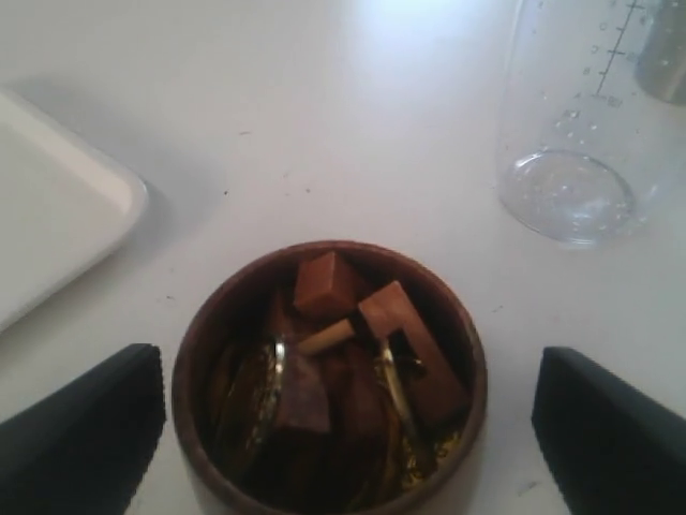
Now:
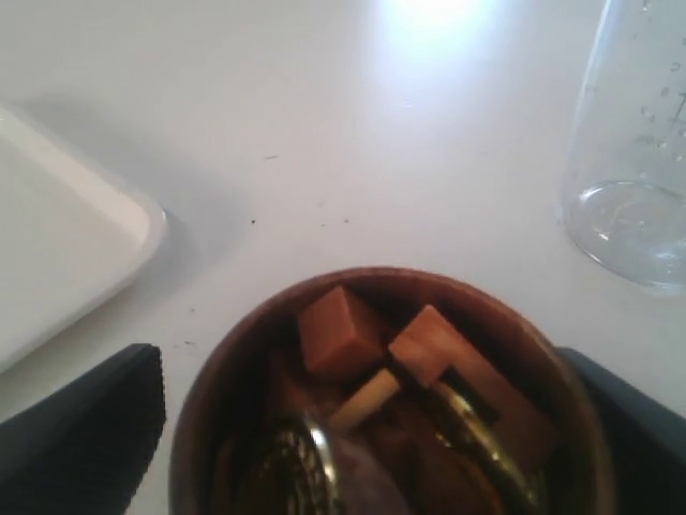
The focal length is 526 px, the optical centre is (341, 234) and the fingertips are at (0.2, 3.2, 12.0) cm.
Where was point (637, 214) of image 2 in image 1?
[560, 180]
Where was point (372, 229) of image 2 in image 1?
[332, 198]
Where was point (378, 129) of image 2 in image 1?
[345, 108]
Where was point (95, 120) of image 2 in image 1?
[82, 100]
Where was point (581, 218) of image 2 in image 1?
[511, 186]
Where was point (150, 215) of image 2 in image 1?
[132, 187]
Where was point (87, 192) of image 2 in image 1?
[76, 168]
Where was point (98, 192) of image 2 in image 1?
[85, 168]
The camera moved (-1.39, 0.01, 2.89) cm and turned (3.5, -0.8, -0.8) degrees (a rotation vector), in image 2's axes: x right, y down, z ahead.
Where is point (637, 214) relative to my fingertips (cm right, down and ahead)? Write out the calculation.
Same point in image 1: (560, 180)
Lens distortion: small
Without the rotation = (560, 180) rotated by (-3.5, 0.8, 0.8) degrees = (568, 215)
Disparity in x = 568 - 637 = -69 px
Pixels from centre = 568 - 341 = 227 px
Depth = (focal length × move right - pixels from centre × move ahead) / disparity = (526 × (-1.39) - 227 × 2.89) / (-69) = (-731.14 - 656.03) / (-69) = -1387.17 / (-69) = 20.1 cm
Right of the camera ≈ 11.1 cm
Down from the camera ≈ -0.8 cm
Offset = (right, down, depth) - fingertips = (11.1, -0.8, 20.1) - (0.2, 3.2, 12.0) = (10.9, -4.0, 8.1) cm
Would the fingertips close on that exact spot? no
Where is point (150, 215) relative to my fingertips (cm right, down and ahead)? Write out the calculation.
Same point in image 1: (132, 187)
Lens distortion: small
Without the rotation = (132, 187) rotated by (-3.5, 0.8, 0.8) degrees = (142, 217)
Disparity in x = 142 - 150 = -8 px, too small to triangulate
Depth ≈ 20.1 cm
Right of the camera = (x - centre x) × depth / focal length = (150 - 341) × 20.1 / 526 = -7.3 cm
Down from the camera = (y - centre y) × depth / focal length = (215 - 234) × 20.1 / 526 = -0.7 cm
Offset = (right, down, depth) - fingertips = (-7.3, -0.7, 20.1) - (0.2, 3.2, 12.0) = (-7.5, -3.9, 8.1) cm
Would the fingertips close on that exact spot? no
